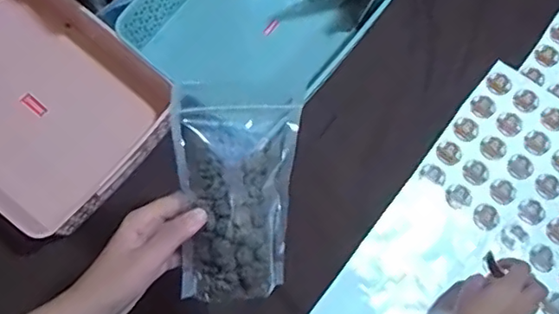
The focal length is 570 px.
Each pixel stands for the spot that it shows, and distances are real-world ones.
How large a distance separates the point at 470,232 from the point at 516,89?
19.5cm

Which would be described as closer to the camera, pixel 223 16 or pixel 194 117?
pixel 194 117

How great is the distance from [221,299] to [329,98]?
0.931ft

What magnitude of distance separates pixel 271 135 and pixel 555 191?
43.2cm

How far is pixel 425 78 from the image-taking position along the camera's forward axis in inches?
28.95

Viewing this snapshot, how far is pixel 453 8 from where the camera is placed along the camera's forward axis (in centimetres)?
76.4

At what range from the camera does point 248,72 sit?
2.379ft

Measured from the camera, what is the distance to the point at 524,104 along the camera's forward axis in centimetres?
72.4

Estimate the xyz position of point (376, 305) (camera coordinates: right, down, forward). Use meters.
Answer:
(0.110, 0.168, 0.650)

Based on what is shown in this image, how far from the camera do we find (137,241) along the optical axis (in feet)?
1.37

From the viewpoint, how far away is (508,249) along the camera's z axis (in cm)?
66.7

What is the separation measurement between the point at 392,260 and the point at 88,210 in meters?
0.35

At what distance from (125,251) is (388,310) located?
347 millimetres

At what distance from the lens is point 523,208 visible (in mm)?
687

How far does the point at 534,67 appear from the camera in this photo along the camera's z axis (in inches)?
29.16

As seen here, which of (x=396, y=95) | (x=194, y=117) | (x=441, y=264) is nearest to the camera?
(x=194, y=117)

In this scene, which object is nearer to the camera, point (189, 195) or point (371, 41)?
point (189, 195)

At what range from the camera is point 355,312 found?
0.65 metres

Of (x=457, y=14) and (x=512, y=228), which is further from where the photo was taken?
(x=457, y=14)

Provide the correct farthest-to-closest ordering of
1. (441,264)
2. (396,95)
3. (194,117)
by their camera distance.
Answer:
1. (396,95)
2. (441,264)
3. (194,117)

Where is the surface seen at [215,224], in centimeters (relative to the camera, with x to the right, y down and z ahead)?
(-4.8, 5.0, 42.6)

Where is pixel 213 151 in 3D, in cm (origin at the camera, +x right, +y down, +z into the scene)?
(-4.7, -0.4, 41.1)

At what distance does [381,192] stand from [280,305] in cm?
17.7
